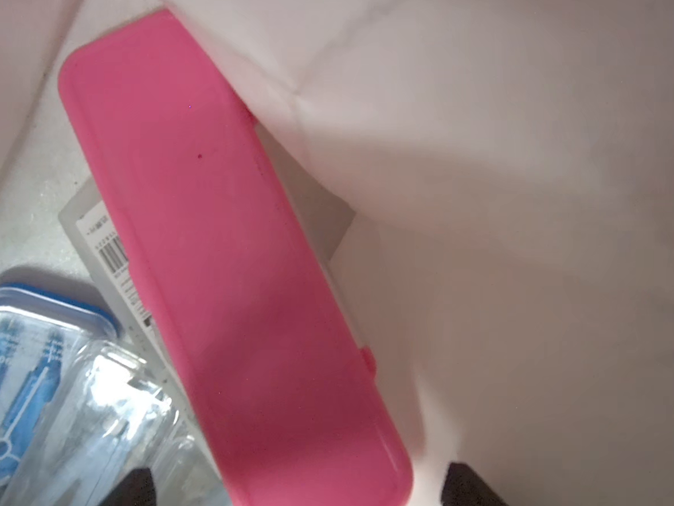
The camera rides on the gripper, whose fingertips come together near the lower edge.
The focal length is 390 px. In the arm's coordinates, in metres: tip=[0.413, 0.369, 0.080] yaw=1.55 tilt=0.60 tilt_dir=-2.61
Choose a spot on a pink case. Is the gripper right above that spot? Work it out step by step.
Pink case: pixel (224, 294)
Spot straight below the gripper: (289, 497)
Offset right in the image ≈ -0.016 m
Offset up in the image ≈ 0.047 m
Image right, in the arm's axes = (cos(yaw), sin(yaw)) = (cos(1.55), sin(1.55)) = (0.021, 1.000)
Image up, in the arm's axes = (-sin(yaw), cos(yaw)) = (-1.000, 0.021)
Move = offset right × image right + offset up × image up = -0.016 × (0.021, 1.000) + 0.047 × (-1.000, 0.021) = (-0.047, -0.015) m
Target = tip + move = (0.413, 0.369) + (-0.047, -0.015) = (0.366, 0.354) m
Length of the move = √((-0.047)² + (-0.015)²) = 0.049 m
Lined up (within 0.02 m)? 0.049 ≥ 0.02, so no
